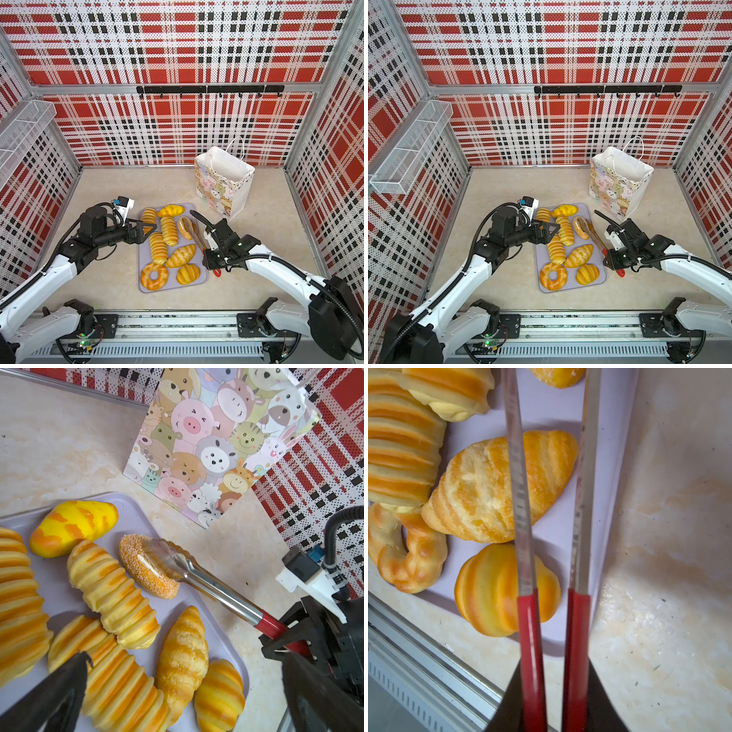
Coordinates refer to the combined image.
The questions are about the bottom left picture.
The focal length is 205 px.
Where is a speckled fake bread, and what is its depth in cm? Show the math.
Position in the image: (141, 579)
Edge pixels: (126, 534), (165, 598)
Size in pixels = sqrt((165 - 126)**2 + (598 - 534)**2) = 75 px
Physical size ~ 10.4 cm
Depth = focal length * physical size / size in pixels = 205 * 10.4 / 75 = 28.4 cm
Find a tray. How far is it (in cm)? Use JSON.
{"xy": [57, 588], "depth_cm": 25.0}
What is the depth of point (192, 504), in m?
0.41
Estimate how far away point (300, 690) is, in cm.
8.0
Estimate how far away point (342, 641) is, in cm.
22.0
